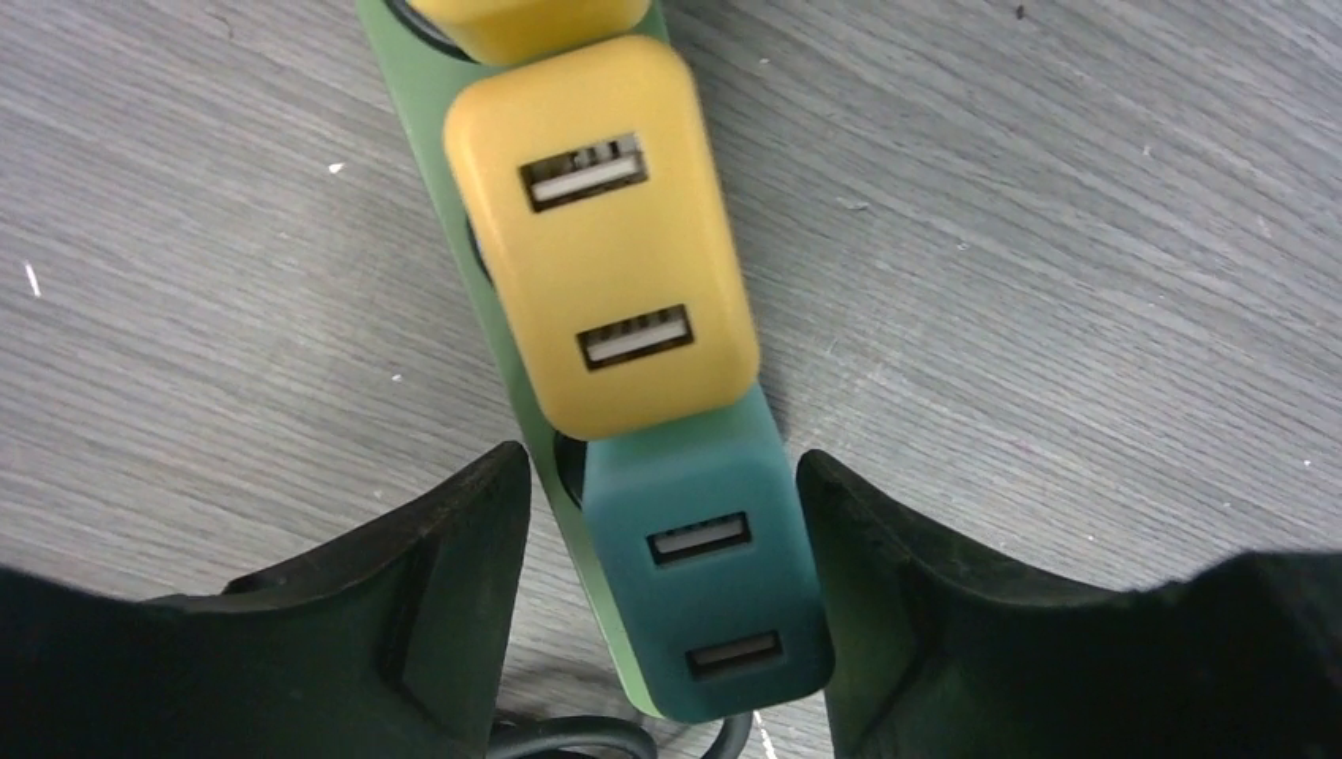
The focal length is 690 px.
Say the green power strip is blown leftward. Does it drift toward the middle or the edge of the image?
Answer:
the edge
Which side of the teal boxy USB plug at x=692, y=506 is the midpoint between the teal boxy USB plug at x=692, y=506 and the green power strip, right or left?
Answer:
left
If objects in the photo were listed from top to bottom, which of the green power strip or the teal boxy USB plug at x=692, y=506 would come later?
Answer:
the teal boxy USB plug
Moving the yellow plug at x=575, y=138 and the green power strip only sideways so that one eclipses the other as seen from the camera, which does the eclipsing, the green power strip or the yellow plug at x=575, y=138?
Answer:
the yellow plug
